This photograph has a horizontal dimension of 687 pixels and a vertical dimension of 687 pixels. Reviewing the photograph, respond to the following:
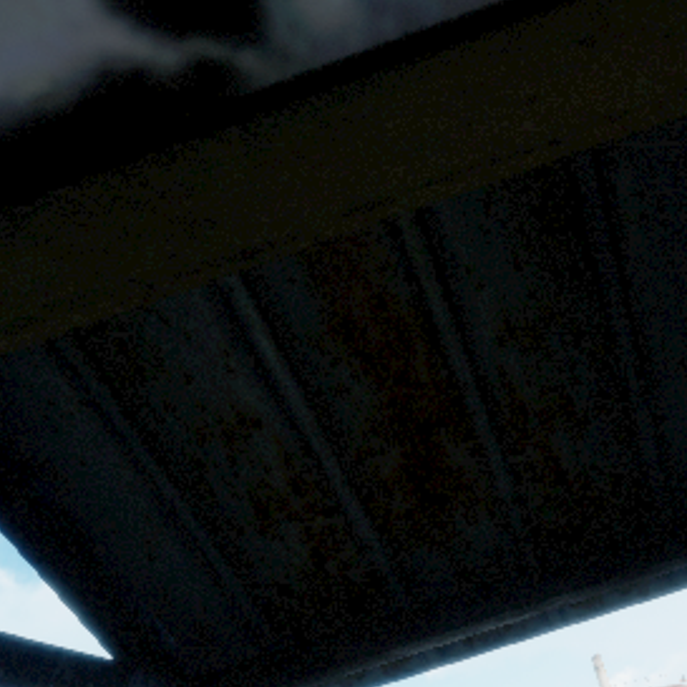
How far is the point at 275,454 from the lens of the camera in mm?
1636

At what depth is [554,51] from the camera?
1.22 ft

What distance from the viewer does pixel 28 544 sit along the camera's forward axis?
1.74m

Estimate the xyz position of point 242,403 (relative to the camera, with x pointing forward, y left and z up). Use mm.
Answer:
(1592, 175, -127)

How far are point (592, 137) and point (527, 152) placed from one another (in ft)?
0.11

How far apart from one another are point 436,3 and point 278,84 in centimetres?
8

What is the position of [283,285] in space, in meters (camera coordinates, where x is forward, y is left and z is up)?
(1.49, 0.09, 0.09)

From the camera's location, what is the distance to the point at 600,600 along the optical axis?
1777 mm

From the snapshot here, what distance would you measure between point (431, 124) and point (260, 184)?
0.28 ft

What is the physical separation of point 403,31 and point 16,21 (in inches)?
6.1

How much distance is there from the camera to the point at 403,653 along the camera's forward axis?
174 centimetres

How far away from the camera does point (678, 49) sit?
0.38m

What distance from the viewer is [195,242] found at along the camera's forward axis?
0.43 metres

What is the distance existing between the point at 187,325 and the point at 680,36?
124 cm

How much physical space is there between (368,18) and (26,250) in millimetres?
189

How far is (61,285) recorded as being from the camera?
445 millimetres

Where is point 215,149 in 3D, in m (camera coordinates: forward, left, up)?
(0.39, 0.05, 0.08)

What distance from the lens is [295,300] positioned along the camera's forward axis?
59.2 inches
